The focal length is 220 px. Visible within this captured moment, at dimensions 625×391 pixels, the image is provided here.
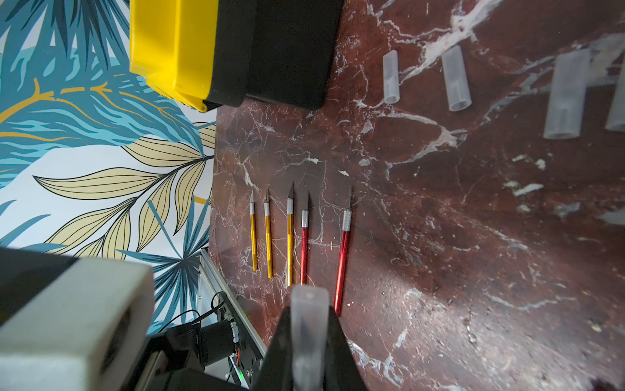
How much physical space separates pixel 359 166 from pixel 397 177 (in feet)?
0.138

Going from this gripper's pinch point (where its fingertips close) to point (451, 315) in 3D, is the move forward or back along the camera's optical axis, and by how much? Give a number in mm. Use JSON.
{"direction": "forward", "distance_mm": 65}

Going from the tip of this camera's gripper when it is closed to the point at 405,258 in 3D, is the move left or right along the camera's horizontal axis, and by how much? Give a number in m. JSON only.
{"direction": "right", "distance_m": 0.083}

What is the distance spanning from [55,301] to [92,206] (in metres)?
0.639

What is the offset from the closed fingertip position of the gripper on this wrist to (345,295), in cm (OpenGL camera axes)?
(4.2, -5.3, -14.1)

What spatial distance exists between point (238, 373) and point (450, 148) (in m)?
0.542

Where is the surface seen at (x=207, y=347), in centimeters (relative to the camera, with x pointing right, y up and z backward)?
(-18.1, -26.4, -40.0)

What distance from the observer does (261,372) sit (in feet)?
0.206

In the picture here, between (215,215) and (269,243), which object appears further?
(215,215)

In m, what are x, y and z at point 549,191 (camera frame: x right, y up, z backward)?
(0.136, 0.000, -0.123)

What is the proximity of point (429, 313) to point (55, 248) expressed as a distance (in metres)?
0.729

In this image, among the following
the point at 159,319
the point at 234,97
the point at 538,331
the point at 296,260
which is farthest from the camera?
the point at 159,319

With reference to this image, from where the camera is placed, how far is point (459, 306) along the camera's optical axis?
0.513 feet

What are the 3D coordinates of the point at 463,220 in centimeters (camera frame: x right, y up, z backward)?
(11.1, -1.9, -15.5)

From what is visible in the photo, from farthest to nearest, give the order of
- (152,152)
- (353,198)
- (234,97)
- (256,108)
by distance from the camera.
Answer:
(152,152) → (256,108) → (353,198) → (234,97)

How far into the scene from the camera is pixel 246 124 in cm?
43.6

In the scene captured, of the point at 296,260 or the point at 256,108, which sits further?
the point at 256,108

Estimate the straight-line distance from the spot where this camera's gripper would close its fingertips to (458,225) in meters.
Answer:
0.127

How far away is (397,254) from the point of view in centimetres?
19.2

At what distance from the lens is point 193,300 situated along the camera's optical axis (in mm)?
712

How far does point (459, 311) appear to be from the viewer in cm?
15.6

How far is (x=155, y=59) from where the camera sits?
16.2cm

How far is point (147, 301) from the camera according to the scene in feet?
0.233

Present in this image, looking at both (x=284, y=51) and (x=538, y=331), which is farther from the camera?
(x=284, y=51)

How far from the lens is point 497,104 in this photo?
14.0cm

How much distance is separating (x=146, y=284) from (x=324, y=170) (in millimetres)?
213

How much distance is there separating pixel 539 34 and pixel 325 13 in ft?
0.573
